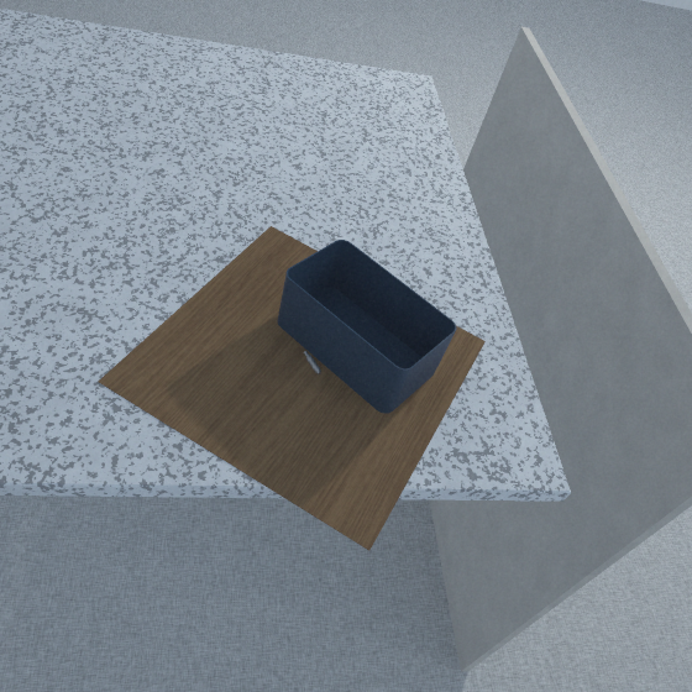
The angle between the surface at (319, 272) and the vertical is 0°.
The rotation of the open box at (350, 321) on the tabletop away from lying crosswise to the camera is 42°.
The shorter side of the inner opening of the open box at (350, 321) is 4.8 inches.
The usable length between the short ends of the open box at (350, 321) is 8.5 inches.
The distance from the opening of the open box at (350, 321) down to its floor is 3.8 inches.
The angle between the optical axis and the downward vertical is 41°.
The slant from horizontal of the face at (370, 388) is 90°.
